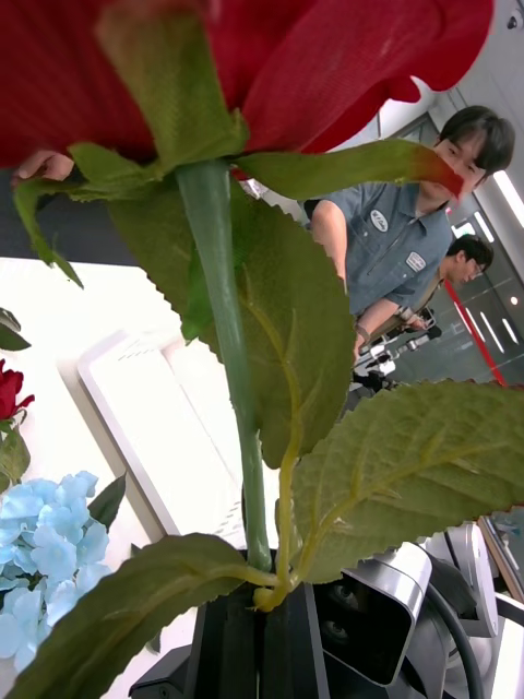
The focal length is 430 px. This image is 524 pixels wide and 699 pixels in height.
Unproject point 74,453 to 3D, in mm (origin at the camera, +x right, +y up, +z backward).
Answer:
(-243, -137, -560)

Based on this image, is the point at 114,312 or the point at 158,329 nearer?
the point at 158,329

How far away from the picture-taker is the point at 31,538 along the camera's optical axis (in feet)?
1.26

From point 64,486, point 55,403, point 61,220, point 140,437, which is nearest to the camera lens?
point 64,486

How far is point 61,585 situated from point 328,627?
0.30 m

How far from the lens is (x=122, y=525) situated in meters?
0.57

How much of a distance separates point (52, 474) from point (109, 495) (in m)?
0.17

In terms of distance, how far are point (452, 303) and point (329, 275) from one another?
5.49 meters

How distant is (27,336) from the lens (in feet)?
1.92

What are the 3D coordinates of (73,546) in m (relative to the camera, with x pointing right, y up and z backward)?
(-0.162, -0.172, -0.370)

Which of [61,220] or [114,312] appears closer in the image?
[114,312]

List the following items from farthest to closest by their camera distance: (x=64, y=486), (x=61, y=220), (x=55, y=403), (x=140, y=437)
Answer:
(x=61, y=220) > (x=140, y=437) > (x=55, y=403) > (x=64, y=486)

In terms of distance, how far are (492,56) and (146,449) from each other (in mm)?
4241

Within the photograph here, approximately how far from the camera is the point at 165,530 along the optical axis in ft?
1.96

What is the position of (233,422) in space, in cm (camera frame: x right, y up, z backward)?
(-5.2, -14.1, -83.2)

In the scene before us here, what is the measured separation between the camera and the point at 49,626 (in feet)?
1.17

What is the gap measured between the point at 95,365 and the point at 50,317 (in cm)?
11.1

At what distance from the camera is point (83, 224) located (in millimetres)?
2218

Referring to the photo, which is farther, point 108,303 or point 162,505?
point 108,303

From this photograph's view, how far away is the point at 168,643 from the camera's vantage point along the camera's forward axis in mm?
541

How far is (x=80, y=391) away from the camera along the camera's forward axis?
621 mm

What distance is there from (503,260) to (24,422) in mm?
5449

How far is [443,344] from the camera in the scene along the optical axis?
507.9 cm
